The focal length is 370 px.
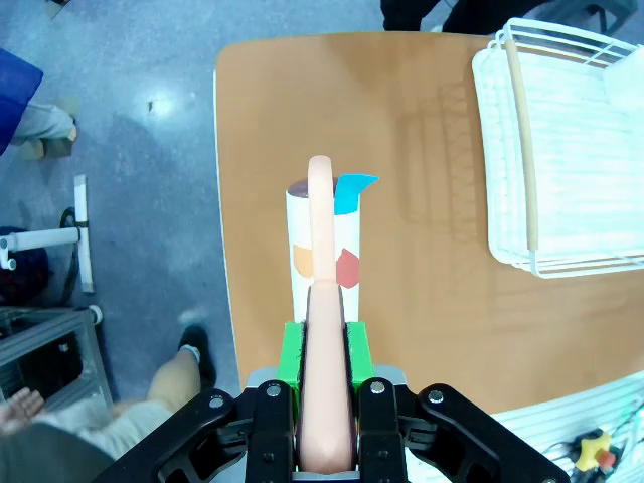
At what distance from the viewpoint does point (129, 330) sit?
1.372 meters

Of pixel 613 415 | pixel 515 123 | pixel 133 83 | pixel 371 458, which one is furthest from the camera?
pixel 133 83

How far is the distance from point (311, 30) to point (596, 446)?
5.202 feet

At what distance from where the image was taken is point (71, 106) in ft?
4.269

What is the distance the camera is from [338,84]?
18.63 inches

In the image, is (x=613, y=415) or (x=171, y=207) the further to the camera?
(x=171, y=207)

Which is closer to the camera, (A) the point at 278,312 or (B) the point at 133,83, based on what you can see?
(A) the point at 278,312

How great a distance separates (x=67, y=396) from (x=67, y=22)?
1756 millimetres

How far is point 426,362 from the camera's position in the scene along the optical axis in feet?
1.628

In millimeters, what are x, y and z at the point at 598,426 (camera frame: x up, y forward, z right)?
(-413, 592, 639)

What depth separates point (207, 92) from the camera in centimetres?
127.9

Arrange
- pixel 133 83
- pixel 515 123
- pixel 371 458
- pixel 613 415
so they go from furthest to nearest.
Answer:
1. pixel 133 83
2. pixel 613 415
3. pixel 515 123
4. pixel 371 458

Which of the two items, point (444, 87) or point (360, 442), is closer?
point (360, 442)

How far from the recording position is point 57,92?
1.298 metres

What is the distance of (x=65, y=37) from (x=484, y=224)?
6.481 ft

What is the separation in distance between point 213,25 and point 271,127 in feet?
3.703

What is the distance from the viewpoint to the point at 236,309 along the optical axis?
0.500 metres

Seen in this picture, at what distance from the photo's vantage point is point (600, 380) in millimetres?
490

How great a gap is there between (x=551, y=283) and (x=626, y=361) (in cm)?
27.0

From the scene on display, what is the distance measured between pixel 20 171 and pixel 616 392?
7.856 feet

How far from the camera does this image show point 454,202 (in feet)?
1.573

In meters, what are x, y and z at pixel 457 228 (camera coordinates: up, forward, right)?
(0.025, 0.482, 0.188)

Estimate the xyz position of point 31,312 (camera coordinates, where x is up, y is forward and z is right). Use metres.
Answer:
(-0.291, 1.242, -1.289)
